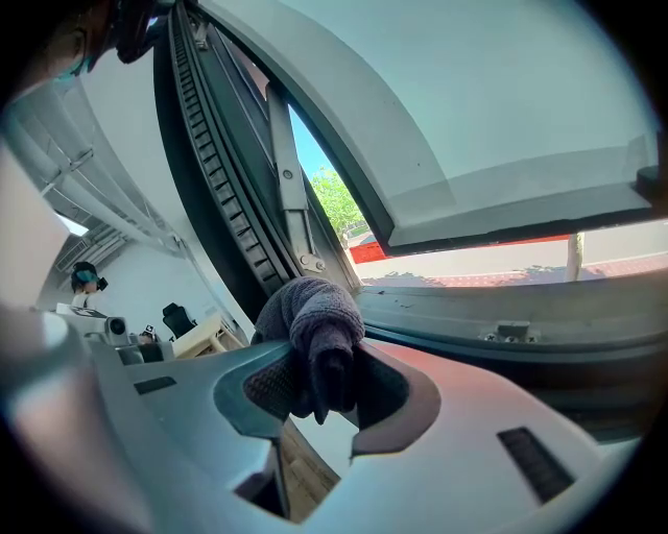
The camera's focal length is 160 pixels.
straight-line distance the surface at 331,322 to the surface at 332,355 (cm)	1.7
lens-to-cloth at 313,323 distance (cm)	8.3
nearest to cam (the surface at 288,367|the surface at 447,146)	surface at 288,367
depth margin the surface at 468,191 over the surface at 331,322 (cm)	5.9
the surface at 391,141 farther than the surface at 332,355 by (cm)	8.2
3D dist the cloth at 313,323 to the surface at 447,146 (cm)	21.6
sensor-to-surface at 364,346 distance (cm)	8.2
